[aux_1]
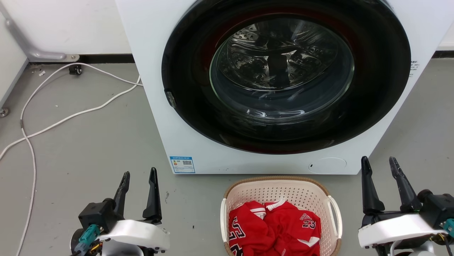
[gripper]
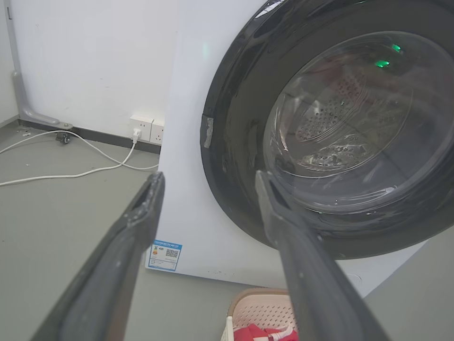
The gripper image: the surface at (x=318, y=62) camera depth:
32.9 cm
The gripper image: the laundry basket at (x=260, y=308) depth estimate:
50.8 cm
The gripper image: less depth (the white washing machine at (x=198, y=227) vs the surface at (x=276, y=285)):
the white washing machine at (x=198, y=227)
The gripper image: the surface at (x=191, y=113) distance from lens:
34.7 cm
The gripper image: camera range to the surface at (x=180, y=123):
35.8 cm
